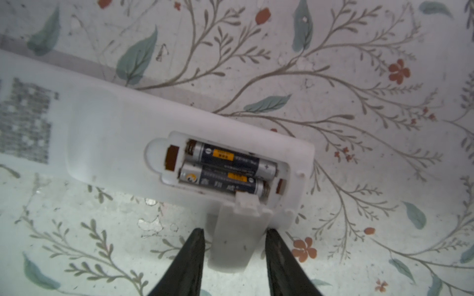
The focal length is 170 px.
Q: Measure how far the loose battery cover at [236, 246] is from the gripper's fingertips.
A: 0.005 m
